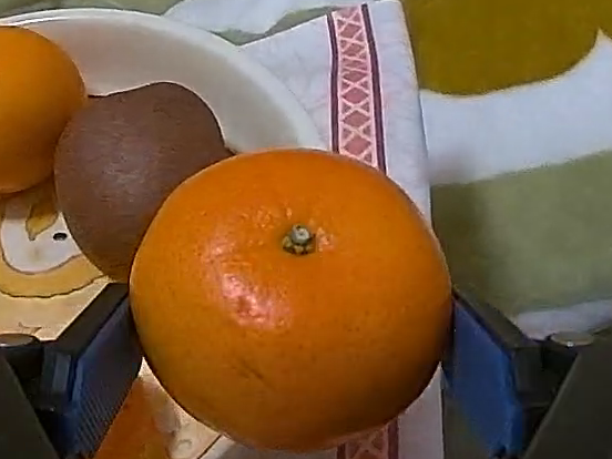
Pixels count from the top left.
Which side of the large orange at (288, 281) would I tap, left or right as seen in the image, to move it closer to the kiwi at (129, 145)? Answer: Right
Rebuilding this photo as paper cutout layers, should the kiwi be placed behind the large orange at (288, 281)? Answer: Yes
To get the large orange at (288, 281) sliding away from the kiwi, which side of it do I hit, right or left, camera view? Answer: Left
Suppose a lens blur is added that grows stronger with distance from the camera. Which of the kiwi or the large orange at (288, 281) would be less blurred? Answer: The large orange
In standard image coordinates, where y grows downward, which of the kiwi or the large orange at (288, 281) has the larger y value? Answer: The large orange
